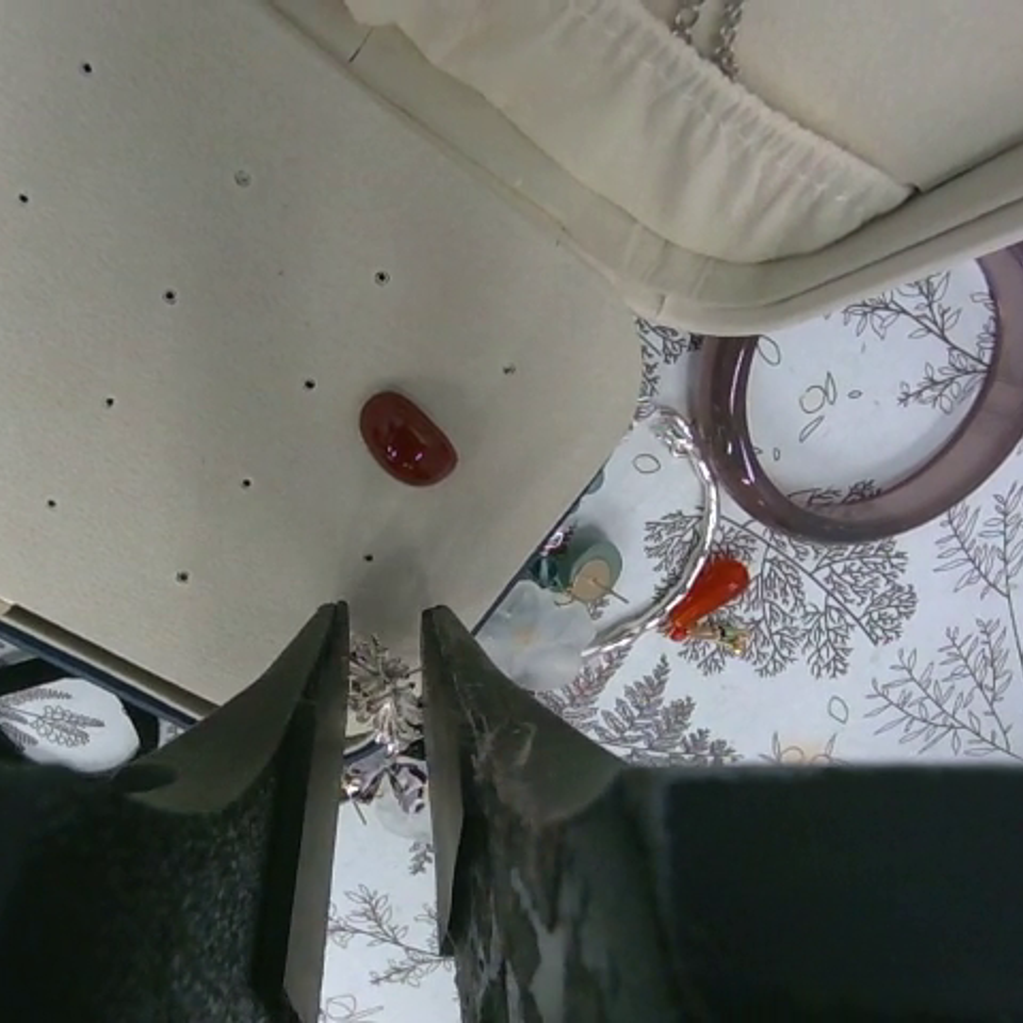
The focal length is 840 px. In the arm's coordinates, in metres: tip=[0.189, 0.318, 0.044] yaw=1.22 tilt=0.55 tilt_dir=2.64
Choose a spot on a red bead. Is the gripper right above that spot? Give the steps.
Red bead: pixel (406, 442)
Going straight down, the gripper lands at: (385, 613)
Offset right in the image ≈ 0.002 m
Offset up in the image ≈ 0.034 m
Image right, in the arm's axes = (cos(yaw), sin(yaw)) = (cos(1.22), sin(1.22)) = (0.344, 0.939)
Image up, in the arm's axes = (-sin(yaw), cos(yaw)) = (-0.939, 0.344)
Move = offset right · image right + offset up · image up = 0.002 · (0.344, 0.939) + 0.034 · (-0.939, 0.344) = (-0.031, 0.014) m
Goal = tip + move = (0.189, 0.318) + (-0.031, 0.014) = (0.158, 0.332) m
Length of the move = √((-0.031)² + 0.014²) = 0.034 m
Lined up (within 0.02 m)? 0.034 ≥ 0.02, so no
